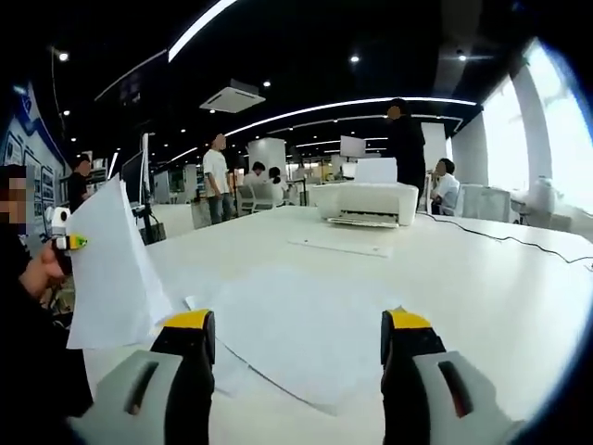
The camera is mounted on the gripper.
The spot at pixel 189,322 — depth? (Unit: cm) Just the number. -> 8.2
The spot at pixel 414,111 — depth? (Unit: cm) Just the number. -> 375.8
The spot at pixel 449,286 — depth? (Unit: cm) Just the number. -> 25.8
